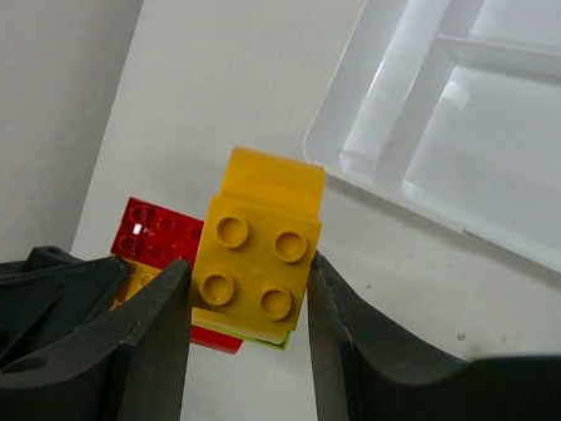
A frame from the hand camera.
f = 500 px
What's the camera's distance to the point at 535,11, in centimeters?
29.8 centimeters

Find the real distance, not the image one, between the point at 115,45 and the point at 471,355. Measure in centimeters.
64.5 centimeters

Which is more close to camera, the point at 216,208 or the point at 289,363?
The point at 216,208

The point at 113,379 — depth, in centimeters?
7.0 centimeters

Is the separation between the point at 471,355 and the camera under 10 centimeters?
No

